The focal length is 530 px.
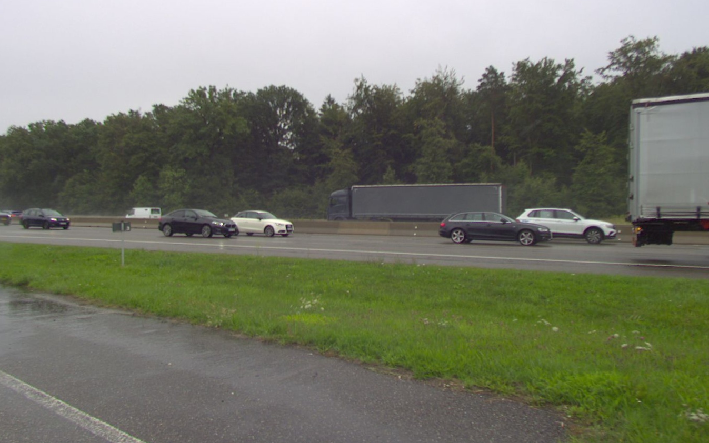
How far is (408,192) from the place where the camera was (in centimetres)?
4756

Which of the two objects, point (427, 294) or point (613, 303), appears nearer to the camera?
point (613, 303)

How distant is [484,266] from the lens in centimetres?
1137

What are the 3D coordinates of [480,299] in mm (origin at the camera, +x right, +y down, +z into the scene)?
(2073, 1253, 8957)

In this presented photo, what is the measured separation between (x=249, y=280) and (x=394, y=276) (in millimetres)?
3189

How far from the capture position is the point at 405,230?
32.0 m

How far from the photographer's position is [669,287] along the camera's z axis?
905 centimetres

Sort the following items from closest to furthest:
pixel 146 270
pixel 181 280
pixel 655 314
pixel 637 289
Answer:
pixel 655 314 < pixel 637 289 < pixel 181 280 < pixel 146 270

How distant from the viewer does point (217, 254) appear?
14.2 m

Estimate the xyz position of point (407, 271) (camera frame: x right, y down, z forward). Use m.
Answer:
(1.08, 1.00, 11.08)

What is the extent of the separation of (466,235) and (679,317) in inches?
611

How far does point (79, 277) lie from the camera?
11293 millimetres

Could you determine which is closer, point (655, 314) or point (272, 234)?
point (655, 314)

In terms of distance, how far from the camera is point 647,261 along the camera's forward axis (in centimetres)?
1363

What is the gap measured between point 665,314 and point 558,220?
1855 cm

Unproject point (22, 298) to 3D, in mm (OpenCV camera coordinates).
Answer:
(-6871, 1542, 10383)

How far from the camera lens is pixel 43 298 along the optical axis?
9207 millimetres

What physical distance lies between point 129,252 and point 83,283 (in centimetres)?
473

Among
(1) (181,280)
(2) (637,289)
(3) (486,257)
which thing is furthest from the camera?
(3) (486,257)

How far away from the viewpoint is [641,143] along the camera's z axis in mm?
13610

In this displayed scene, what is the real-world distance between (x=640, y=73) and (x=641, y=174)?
2405 millimetres

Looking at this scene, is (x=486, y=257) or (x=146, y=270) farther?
(x=486, y=257)

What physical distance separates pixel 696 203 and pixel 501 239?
9716 mm
